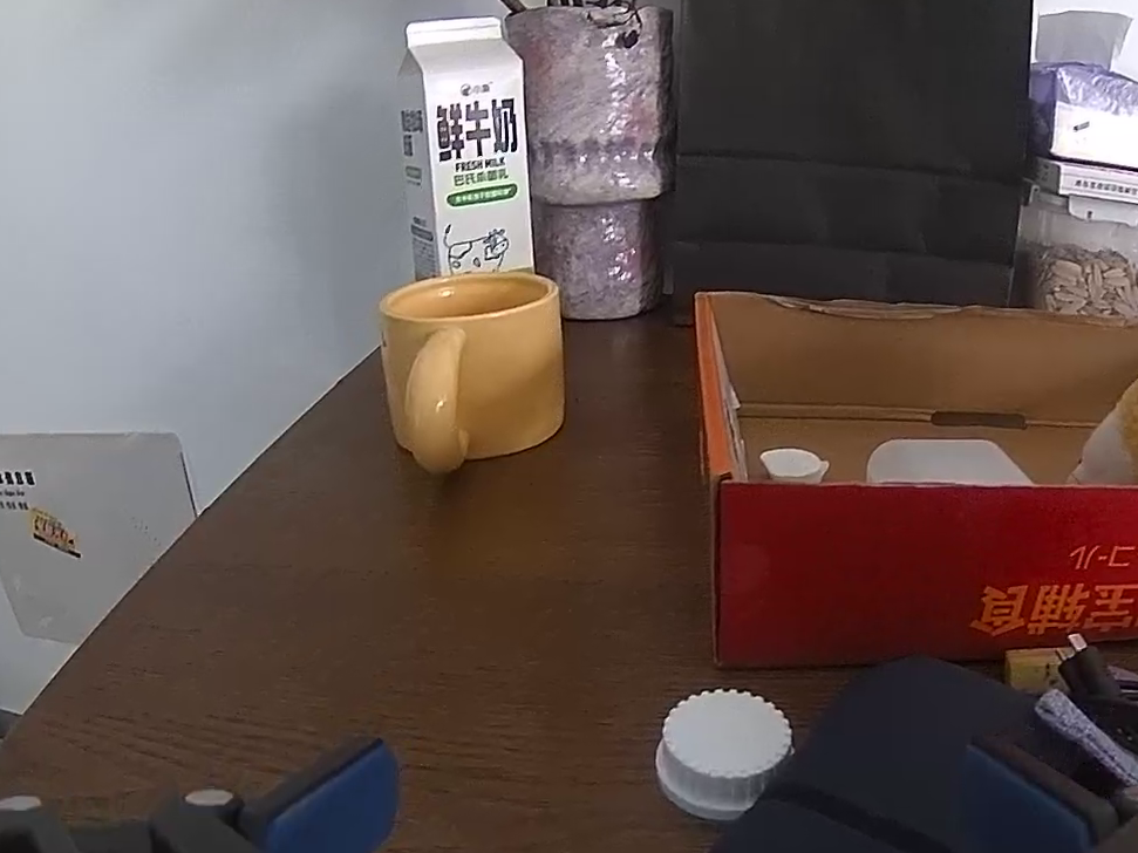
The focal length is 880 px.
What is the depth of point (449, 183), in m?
0.546
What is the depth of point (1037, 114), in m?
0.542
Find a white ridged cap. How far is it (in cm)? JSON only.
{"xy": [726, 743], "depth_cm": 24.2}
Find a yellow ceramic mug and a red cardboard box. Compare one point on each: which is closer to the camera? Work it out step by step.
Yellow ceramic mug: pixel (471, 347), depth ≈ 40.7 cm
Red cardboard box: pixel (849, 568), depth ≈ 27.1 cm
Depths: 27.1 < 40.7
Closer: red cardboard box
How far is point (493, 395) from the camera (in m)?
0.424
